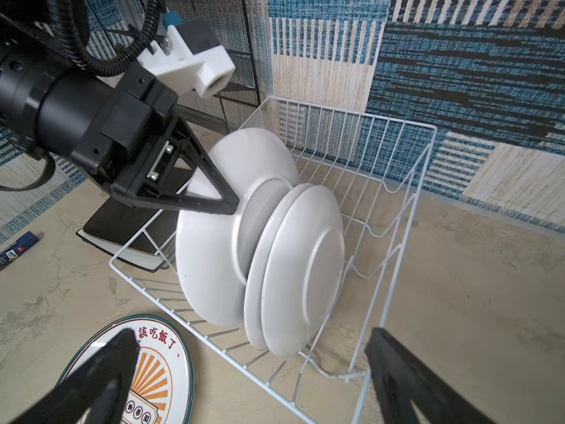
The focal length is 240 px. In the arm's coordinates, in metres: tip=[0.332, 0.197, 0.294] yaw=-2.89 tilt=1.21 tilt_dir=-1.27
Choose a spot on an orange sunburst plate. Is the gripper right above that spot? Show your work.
Orange sunburst plate: pixel (144, 370)
Where the gripper would land: (280, 409)
Gap right in the picture ≈ -0.188 m
Gap up in the picture ≈ 0.043 m
Picture right, in the arm's axes = (cos(yaw), sin(yaw)) = (cos(-2.89), sin(-2.89)) = (-0.969, -0.249)
Picture up, in the arm's axes = (-sin(yaw), cos(yaw)) = (0.249, -0.969)
Move = gap right · picture right + gap up · picture up = -0.188 · (-0.969, -0.249) + 0.043 · (0.249, -0.969) = (0.193, 0.005) m
Target = tip + move = (0.332, 0.197) + (0.193, 0.005) = (0.525, 0.202) m
Distance to move = √(0.193² + 0.005²) = 0.193 m
Lined up (within 0.02 m)? 0.193 ≥ 0.02, so no
